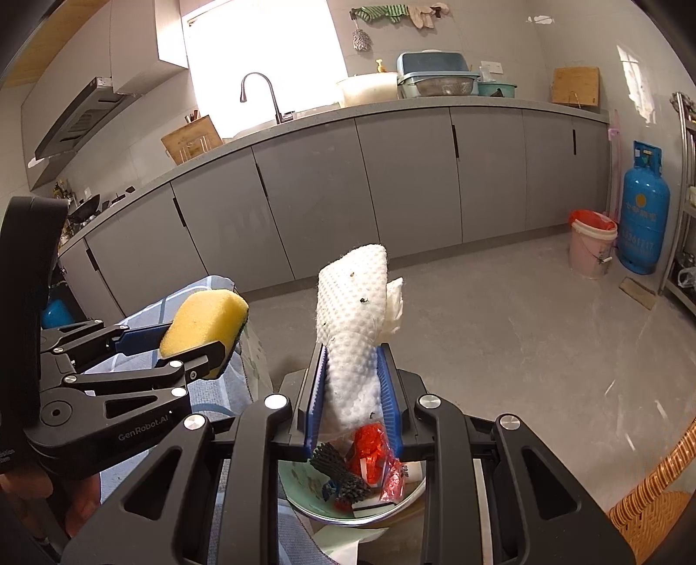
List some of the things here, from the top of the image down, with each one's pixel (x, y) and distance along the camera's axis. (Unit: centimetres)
1. wooden cutting board: [197, 137]; 119.8 cm
2. red plastic wrapper: [371, 450]; 33.0 cm
3. red plastic wrapper: [393, 482]; 27.2 cm
4. green trash bin: [302, 484]; 29.5 cm

